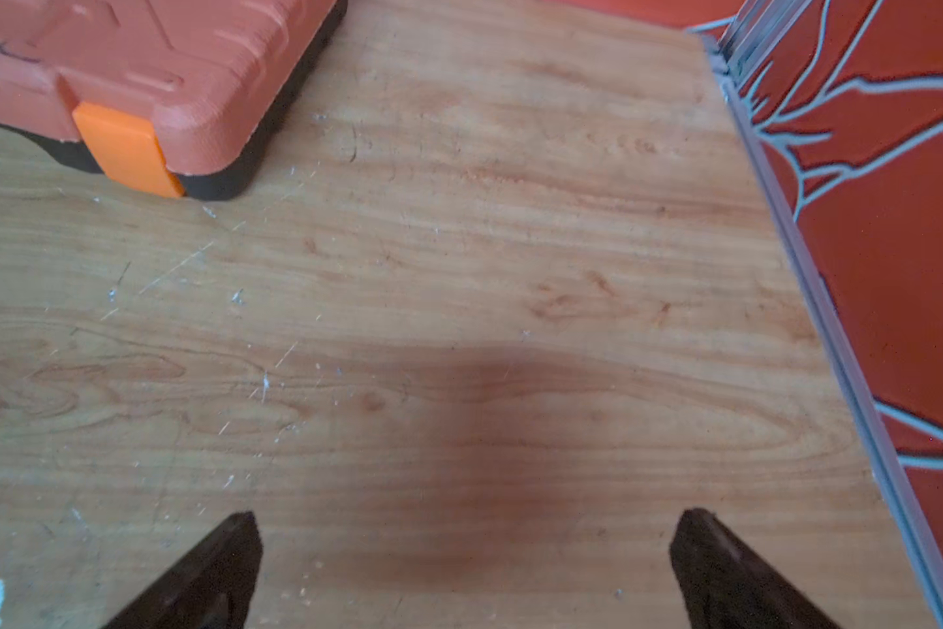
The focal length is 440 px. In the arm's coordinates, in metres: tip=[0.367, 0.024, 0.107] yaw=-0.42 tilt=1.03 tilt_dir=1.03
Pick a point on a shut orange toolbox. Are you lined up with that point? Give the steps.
Shut orange toolbox: pixel (93, 32)
Going straight down, the gripper lands at: (424, 554)
Offset right in the image ≈ -0.163 m
Offset up in the image ≈ 0.180 m
Image right, in the arm's axes = (cos(yaw), sin(yaw)) = (cos(-0.42), sin(-0.42)) = (0.913, -0.408)
Image up, in the arm's axes = (-sin(yaw), cos(yaw)) = (0.408, 0.913)
Move = offset right × image right + offset up × image up = -0.163 × (0.913, -0.408) + 0.180 × (0.408, 0.913) = (-0.075, 0.231) m
New position = tip + move = (0.367, 0.024) + (-0.075, 0.231) = (0.292, 0.255) m
Distance to move = √((-0.075)² + 0.231²) = 0.243 m
Lined up (within 0.02 m)? 0.243 ≥ 0.02, so no
